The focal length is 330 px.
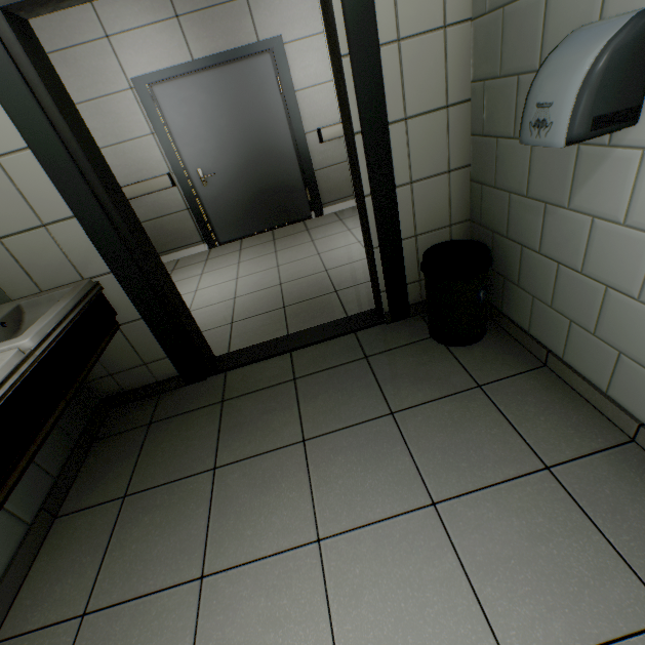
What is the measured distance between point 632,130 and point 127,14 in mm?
4932

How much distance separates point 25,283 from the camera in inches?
73.9

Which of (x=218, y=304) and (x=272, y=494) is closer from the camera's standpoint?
(x=272, y=494)

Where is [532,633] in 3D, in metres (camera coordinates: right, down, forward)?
(0.64, 0.95, 1.00)

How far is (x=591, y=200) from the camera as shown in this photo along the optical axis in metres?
1.26

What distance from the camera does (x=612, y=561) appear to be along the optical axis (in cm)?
109

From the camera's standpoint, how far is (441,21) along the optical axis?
1570mm

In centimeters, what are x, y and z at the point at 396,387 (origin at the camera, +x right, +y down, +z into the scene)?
(43, 38, 193)

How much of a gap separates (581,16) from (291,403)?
2076 mm

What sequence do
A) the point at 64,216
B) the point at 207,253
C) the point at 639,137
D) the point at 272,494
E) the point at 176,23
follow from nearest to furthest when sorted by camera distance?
1. the point at 639,137
2. the point at 272,494
3. the point at 64,216
4. the point at 176,23
5. the point at 207,253

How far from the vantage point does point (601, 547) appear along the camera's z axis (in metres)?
1.13

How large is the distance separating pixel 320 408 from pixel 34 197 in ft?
6.12

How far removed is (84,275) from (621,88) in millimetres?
2489

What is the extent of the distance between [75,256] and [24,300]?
1.09 feet

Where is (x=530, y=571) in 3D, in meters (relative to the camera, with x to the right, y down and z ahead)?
(0.71, 0.85, 1.12)

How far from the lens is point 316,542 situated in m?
1.36

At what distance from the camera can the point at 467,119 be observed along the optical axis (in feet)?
5.96

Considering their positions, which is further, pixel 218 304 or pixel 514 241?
pixel 218 304

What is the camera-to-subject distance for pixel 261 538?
142cm

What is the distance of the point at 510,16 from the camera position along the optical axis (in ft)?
4.48

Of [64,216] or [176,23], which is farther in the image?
[176,23]

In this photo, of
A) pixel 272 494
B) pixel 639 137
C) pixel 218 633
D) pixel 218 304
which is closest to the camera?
pixel 639 137

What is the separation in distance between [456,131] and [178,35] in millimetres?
3820
